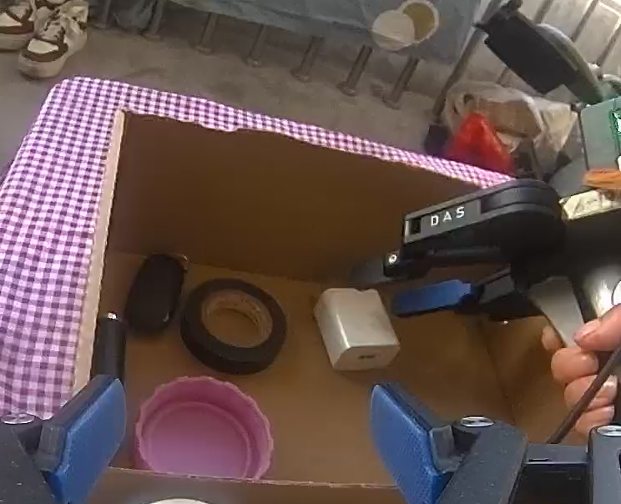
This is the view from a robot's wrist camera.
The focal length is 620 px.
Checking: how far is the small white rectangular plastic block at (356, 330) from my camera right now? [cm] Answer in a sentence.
The range from the camera to the small white rectangular plastic block at (356, 330) is 38.1 cm.
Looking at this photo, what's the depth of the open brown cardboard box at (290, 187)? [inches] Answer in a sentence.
The camera is separated from the open brown cardboard box at (290, 187) by 14.8 in.
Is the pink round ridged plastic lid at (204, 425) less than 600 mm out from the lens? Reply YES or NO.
YES
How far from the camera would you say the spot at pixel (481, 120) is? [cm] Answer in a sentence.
The camera is separated from the spot at pixel (481, 120) by 142.6 cm.
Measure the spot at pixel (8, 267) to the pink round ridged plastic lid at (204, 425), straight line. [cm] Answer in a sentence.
The actual distance between the spot at pixel (8, 267) and the pink round ridged plastic lid at (204, 425) is close to 15.3 cm.
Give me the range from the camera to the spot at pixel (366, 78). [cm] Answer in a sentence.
From the viewpoint of this photo, the spot at pixel (366, 78) is 172.9 cm away.
